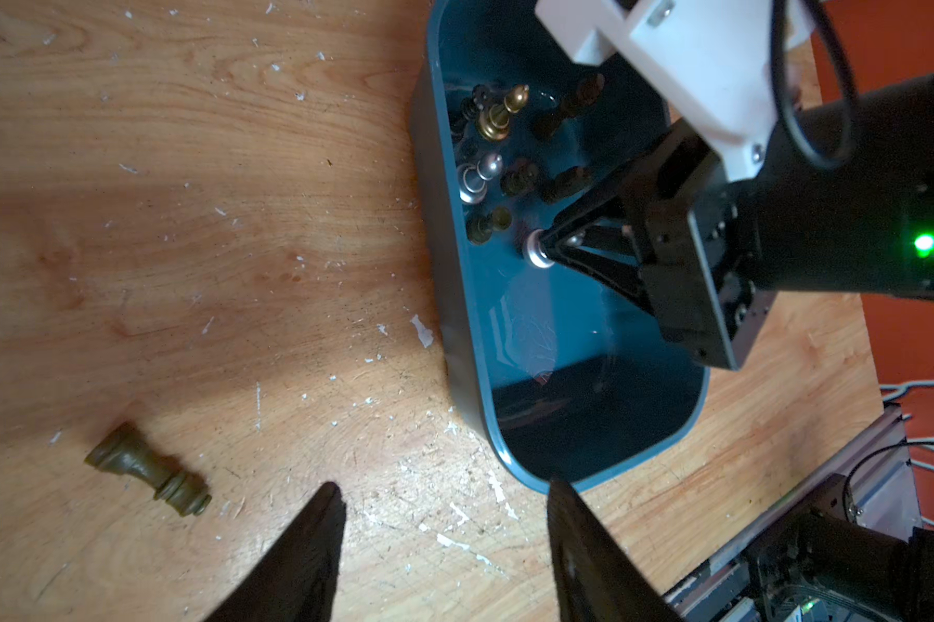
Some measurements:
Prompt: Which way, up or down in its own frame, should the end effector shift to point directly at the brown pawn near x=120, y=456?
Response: down

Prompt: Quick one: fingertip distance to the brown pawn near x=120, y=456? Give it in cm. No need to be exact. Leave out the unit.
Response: 14

